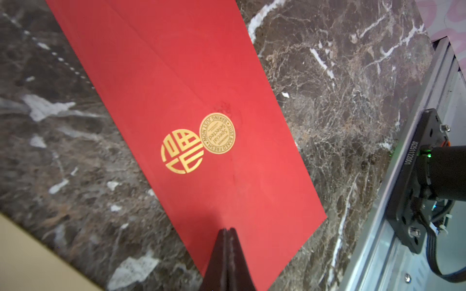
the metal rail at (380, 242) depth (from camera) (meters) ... 0.18
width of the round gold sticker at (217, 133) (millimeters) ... 25
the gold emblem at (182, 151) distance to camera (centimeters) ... 10
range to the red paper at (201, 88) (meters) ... 0.11
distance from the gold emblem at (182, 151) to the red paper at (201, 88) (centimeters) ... 4
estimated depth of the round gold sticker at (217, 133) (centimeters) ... 11
